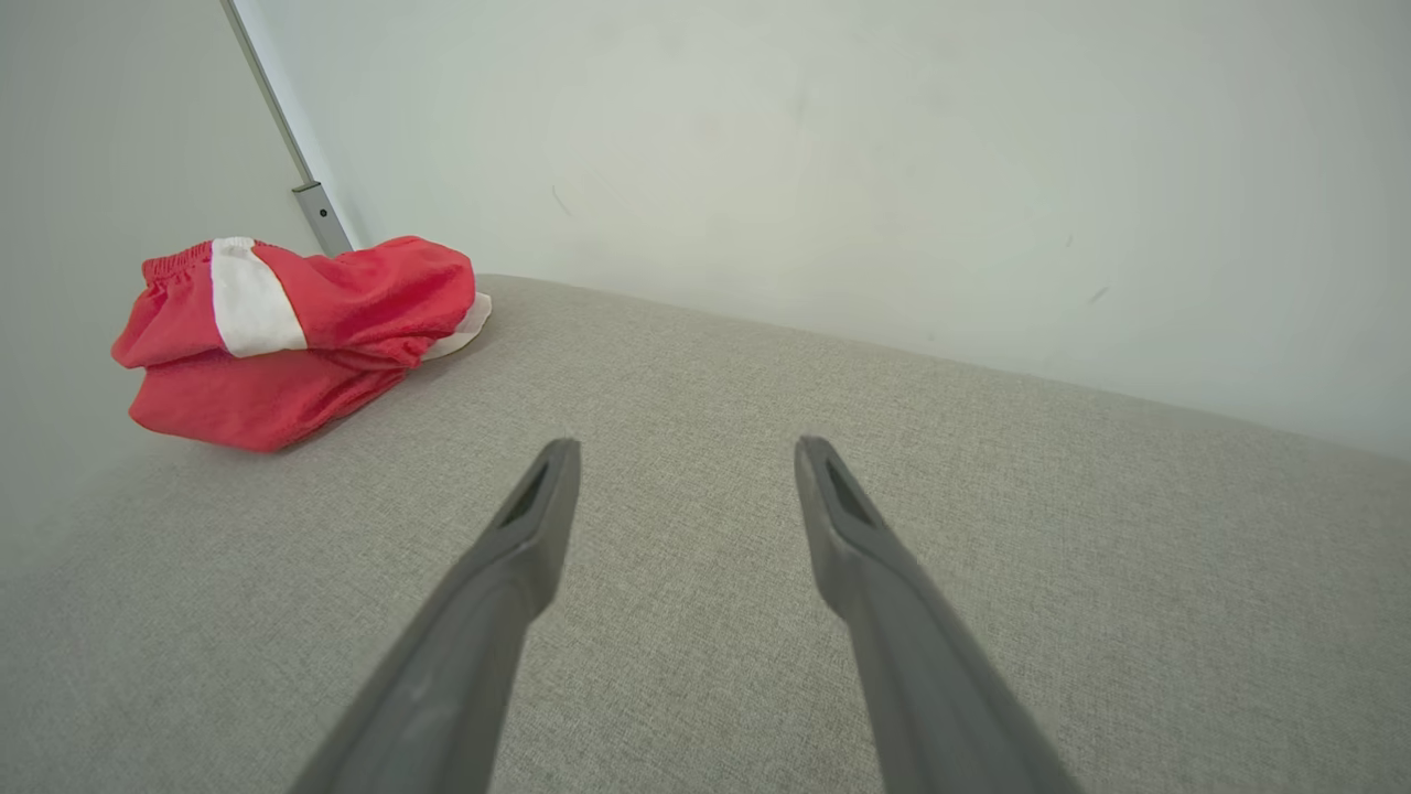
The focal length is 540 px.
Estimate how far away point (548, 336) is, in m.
0.416
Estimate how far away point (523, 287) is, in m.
0.515
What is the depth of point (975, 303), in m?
0.476
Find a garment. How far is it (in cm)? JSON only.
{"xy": [277, 334], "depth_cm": 30.0}
